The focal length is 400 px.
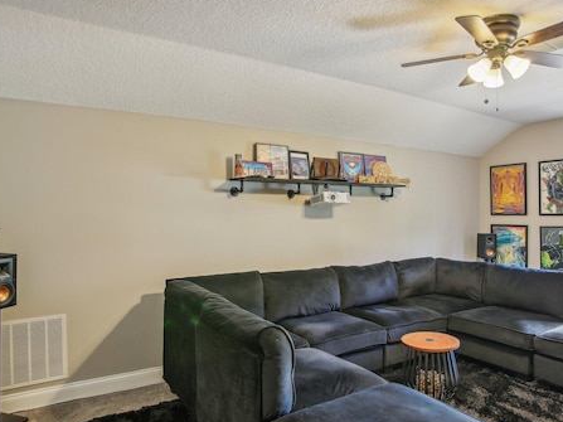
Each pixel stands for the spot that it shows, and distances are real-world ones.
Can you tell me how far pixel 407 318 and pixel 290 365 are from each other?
2.05 meters

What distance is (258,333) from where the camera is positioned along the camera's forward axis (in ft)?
6.13

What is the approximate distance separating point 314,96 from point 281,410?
2.74 m

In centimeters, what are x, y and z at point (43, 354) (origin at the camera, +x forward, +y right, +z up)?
(299, -173, -105)

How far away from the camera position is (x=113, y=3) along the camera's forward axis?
2.31 meters

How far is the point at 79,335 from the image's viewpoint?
123 inches

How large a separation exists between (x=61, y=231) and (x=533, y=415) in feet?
11.9

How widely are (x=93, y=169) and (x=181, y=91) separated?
0.93 m

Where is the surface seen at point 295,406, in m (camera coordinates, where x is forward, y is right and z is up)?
(2.02, 0.07, -1.01)

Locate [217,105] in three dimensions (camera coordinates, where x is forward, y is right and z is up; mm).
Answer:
(3517, -551, 920)

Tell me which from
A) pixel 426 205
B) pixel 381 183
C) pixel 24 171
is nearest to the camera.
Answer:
pixel 24 171

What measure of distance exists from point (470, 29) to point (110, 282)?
3.06 meters

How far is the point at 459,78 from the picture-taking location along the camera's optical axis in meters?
3.46

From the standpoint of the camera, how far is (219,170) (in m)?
3.73

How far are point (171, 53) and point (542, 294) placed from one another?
3.88m

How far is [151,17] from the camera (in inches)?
96.9

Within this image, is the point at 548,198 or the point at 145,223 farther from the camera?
the point at 548,198

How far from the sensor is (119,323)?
3.27m

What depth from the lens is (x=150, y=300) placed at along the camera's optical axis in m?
3.40

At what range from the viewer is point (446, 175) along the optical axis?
5391 millimetres

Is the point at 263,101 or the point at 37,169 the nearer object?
the point at 37,169

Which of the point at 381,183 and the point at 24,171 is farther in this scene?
the point at 381,183

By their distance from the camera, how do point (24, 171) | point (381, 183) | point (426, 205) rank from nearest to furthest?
1. point (24, 171)
2. point (381, 183)
3. point (426, 205)
